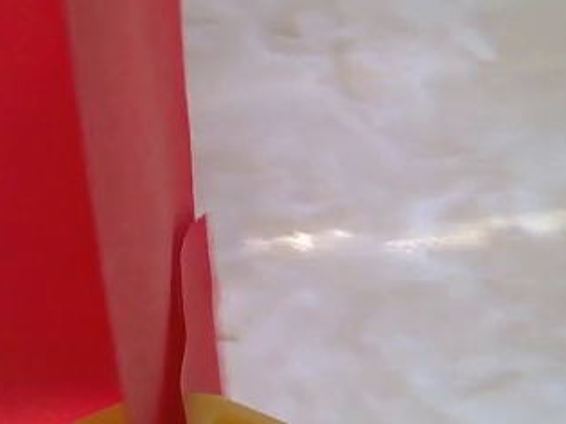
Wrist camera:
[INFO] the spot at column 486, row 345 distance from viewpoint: 260 mm
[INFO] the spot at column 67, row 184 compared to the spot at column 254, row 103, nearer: The spot at column 67, row 184
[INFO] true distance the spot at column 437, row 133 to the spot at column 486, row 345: 75 mm
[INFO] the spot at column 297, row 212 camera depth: 253 mm
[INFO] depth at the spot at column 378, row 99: 256 mm
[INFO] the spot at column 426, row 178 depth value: 258 mm
